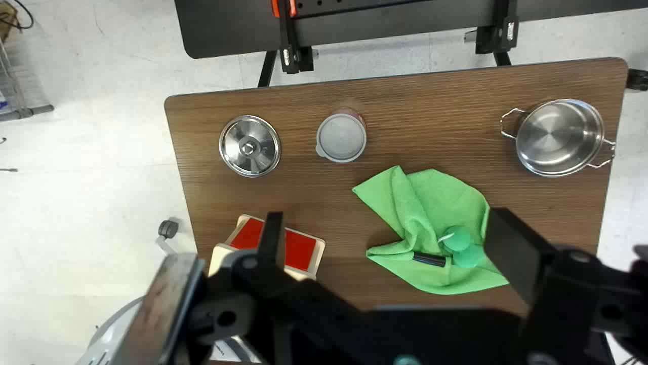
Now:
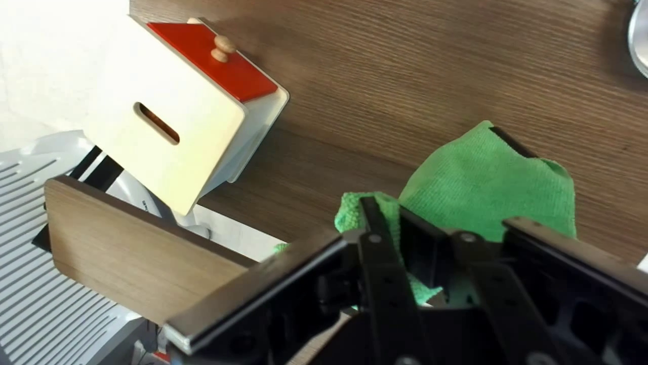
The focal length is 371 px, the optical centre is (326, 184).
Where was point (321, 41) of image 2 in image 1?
[334, 203]
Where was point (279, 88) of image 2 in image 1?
[317, 239]
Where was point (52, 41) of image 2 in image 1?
[64, 223]
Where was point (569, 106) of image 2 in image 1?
[506, 194]
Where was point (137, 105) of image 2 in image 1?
hidden
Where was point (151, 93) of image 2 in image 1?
hidden
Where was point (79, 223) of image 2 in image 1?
out of view
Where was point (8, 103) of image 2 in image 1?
[34, 289]
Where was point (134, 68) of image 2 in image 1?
hidden
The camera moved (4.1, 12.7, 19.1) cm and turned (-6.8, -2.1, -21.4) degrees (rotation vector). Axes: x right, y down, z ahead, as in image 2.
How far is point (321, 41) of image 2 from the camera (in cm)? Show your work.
In image 1: (334, 203)
Lens distortion: small
Without the rotation = (334, 203) rotated by (6.8, 2.1, 21.4) degrees = (348, 164)
Parallax in y = 164 - 41 = 123 px
Pixels from centre = 164 - 184 = -20 px
Depth = (focal length * move down - pixels from centre * move ahead) / parallax = (371 * 12.7 - (-20) * 19.1) / 123 = (4711.7 - (-382)) / 123 = 5093.7 / 123 = 41.4 cm
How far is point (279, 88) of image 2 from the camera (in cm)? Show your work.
In image 1: (317, 239)
Lens distortion: small
Without the rotation = (317, 239) rotated by (6.8, 2.1, 21.4) degrees = (319, 191)
Parallax in y = 191 - 88 = 103 px
Pixels from centre = 191 - 184 = 7 px
Depth = (focal length * move down - pixels from centre * move ahead) / parallax = (371 * 12.7 - 7 * 19.1) / 103 = (4711.7 - 133.7) / 103 = 4578 / 103 = 44.4 cm
